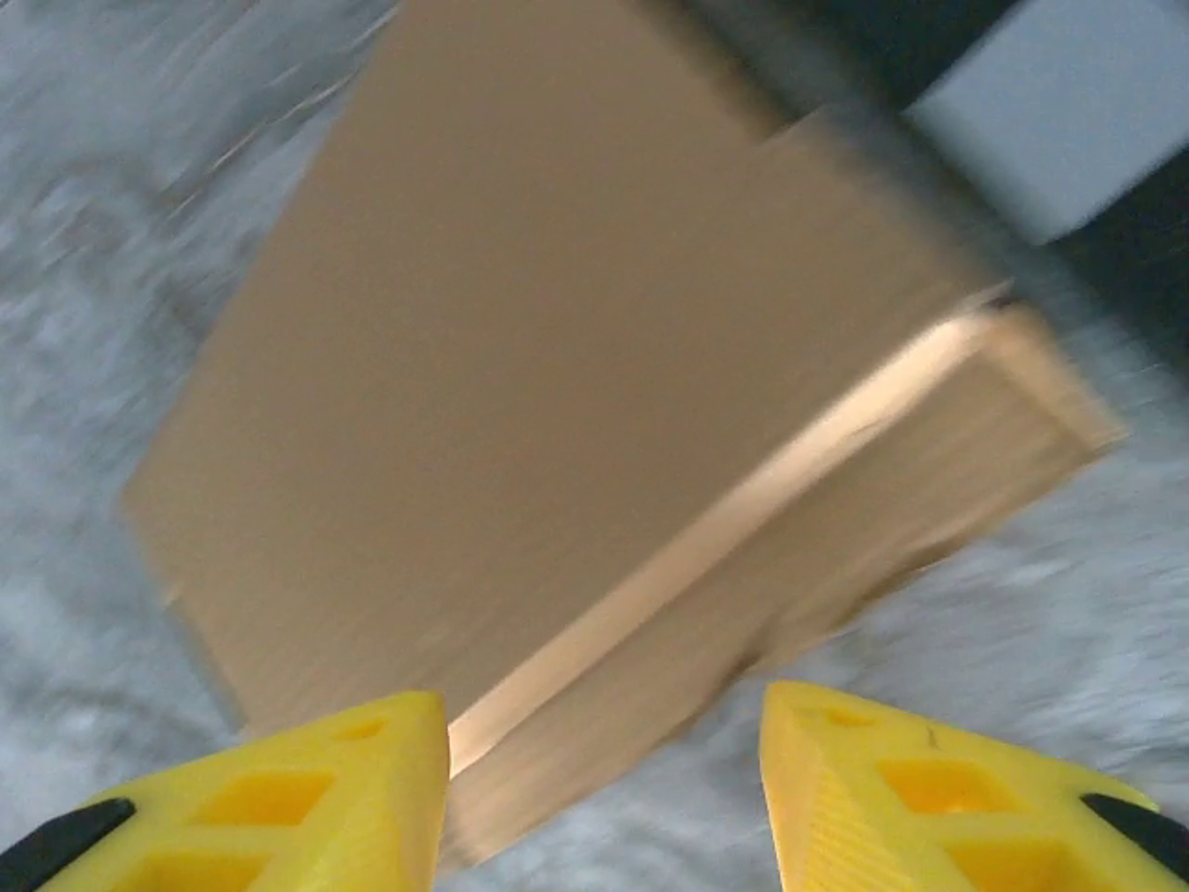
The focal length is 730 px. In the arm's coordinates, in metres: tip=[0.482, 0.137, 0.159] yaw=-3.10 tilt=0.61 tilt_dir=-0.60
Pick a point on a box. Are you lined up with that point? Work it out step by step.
Box: pixel (591, 385)
Going straight down, the gripper lands at: (829, 525)
Error right in the picture ≈ -0.043 m
Error up in the picture ≈ 0.043 m
Picture right, in the arm's axes = (cos(yaw), sin(yaw)) = (cos(-3.10), sin(-3.10)) = (-0.999, -0.042)
Picture up, in the arm's axes = (-sin(yaw), cos(yaw)) = (0.042, -0.999)
Move = error right * picture right + error up * picture up = -0.043 * (-0.999, -0.042) + 0.043 * (0.042, -0.999) = (0.045, -0.041) m
Target = tip + move = (0.482, 0.137) + (0.045, -0.041) = (0.527, 0.096) m
Distance to move = sqrt(0.045^2 + (-0.041)^2) = 0.061 m
Lined up (within 0.02 m)? 0.061 >= 0.02, so no
